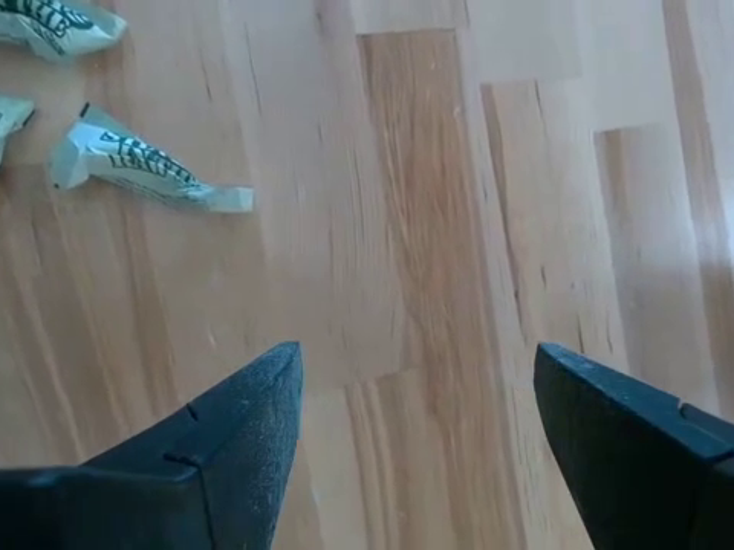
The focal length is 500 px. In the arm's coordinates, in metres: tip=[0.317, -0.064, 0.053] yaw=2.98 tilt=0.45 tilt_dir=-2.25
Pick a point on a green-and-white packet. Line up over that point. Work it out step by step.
Green-and-white packet: pixel (100, 152)
Where the gripper would land: (360, 335)
Error right in the image ≈ -0.078 m
Error up in the image ≈ 0.054 m
Image right, in the arm's axes = (cos(yaw), sin(yaw)) = (cos(2.98), sin(2.98)) = (-0.987, 0.161)
Image up, in the arm's axes = (-sin(yaw), cos(yaw)) = (-0.161, -0.987)
Move = error right × image right + error up × image up = -0.078 × (-0.987, 0.161) + 0.054 × (-0.161, -0.987) = (0.068, -0.066) m
New position = tip + move = (0.317, -0.064) + (0.068, -0.066) = (0.385, -0.130) m
Distance to move = √(0.068² + (-0.066)²) = 0.095 m
Lined up to begin with (within 0.02 m)? 0.095 ≥ 0.02, so no
